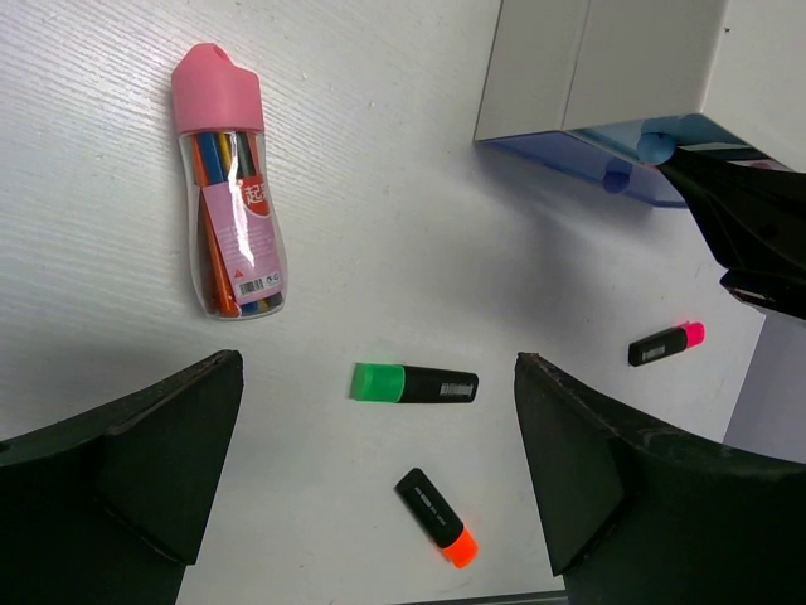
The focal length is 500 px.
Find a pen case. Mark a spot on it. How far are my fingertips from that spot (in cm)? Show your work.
Where the fingertips would meet: at (375, 363), depth ≈ 14.9 cm
Pen case: at (227, 202), depth ≈ 24.1 cm
Forward = object depth − fingertip depth = 24.1 − 14.9 = 9.2 cm
Right of the fingertips ≈ -7.6 cm
Down from the fingertips ≈ -6.8 cm
Total distance = √(forward² + right² + down²) = √(9.2² + (-7.6)² + (-6.8)²) = 13.7 cm
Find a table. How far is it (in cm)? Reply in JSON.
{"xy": [378, 485], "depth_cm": 37.1}
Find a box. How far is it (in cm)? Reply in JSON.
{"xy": [605, 63], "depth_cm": 26.4}
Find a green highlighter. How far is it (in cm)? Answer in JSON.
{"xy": [413, 383], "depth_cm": 35.0}
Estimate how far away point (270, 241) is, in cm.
25.6
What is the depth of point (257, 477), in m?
0.321
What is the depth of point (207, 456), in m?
0.124
